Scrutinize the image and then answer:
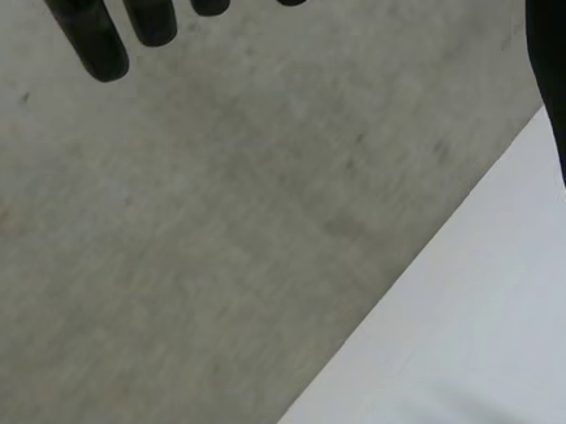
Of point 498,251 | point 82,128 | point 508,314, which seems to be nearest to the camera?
point 508,314

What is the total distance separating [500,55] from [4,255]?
0.721 metres

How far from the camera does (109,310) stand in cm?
61.5

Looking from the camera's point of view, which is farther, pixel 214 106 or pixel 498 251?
pixel 214 106

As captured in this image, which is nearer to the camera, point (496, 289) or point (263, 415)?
point (496, 289)

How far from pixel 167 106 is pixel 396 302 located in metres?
0.375

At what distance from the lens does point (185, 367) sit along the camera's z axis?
628mm

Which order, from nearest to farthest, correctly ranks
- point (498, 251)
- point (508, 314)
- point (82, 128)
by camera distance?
point (508, 314), point (498, 251), point (82, 128)

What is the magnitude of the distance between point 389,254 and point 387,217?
4.9 cm

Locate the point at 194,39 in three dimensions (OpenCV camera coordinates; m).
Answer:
(-0.114, -0.223, 0.654)

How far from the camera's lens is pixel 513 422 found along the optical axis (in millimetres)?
328

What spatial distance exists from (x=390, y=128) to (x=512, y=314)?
353 mm

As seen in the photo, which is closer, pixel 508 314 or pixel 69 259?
pixel 508 314

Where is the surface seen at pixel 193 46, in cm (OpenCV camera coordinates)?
(-11.6, -21.4, 65.3)

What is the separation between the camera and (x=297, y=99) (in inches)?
26.65

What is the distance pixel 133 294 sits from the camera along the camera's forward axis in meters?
0.621

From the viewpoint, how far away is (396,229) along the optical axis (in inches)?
27.31

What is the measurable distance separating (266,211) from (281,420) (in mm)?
258

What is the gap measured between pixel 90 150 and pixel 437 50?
0.496 m

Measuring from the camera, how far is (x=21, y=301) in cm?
59.7

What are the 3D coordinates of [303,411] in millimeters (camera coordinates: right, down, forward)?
(25, 231, 602)

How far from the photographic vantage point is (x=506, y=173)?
0.657 meters

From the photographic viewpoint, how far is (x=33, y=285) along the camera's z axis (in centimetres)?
60.0
